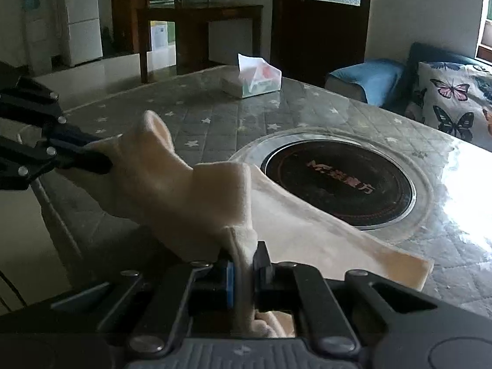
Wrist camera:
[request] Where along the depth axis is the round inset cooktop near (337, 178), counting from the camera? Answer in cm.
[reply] Approx. 47.9 centimeters
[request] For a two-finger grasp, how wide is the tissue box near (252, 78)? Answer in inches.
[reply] Approx. 5.2 inches
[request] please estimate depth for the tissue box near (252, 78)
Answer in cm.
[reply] Approx. 73.4 centimeters
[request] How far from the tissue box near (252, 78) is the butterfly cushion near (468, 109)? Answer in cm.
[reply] Approx. 123.7 centimeters
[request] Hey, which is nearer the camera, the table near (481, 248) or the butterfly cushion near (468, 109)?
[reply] The table
